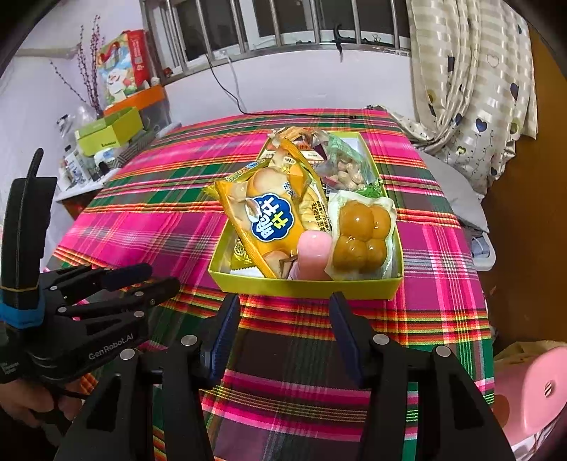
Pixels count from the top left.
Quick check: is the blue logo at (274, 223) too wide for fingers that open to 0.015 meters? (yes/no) Yes.
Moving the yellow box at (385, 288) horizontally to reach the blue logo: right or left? Left.
